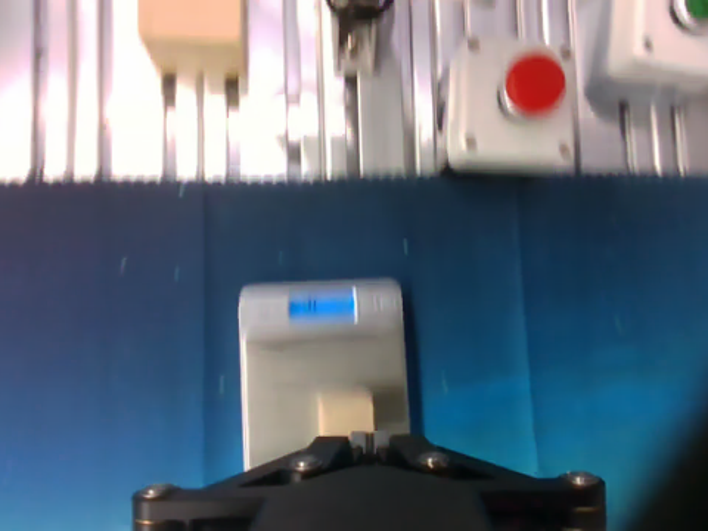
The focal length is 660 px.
From the lens, the surface at <629, 229> is about 46.5cm away.
The estimated depth of the surface at <587, 404> from the camera is 45.3cm.
The distance between the lens and the surface at <646, 111> is 47.4cm.
The surface at <696, 143> lies at roughly 47.6cm from the camera.
The distance from the surface at <450, 252> to the surface at <587, 404> is 14.1cm.
